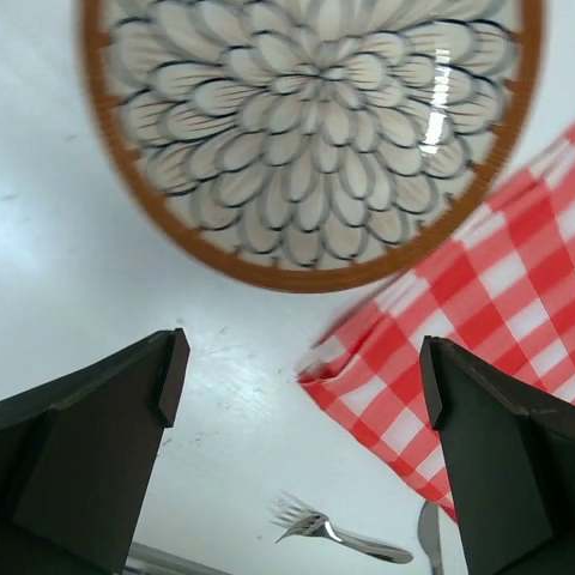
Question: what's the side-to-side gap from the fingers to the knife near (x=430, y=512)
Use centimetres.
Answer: right 11.1 cm

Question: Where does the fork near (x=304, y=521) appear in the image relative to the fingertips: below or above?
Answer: below

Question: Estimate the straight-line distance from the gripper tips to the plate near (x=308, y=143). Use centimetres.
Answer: around 12.4 cm

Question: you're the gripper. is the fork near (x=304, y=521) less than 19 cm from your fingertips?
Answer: no

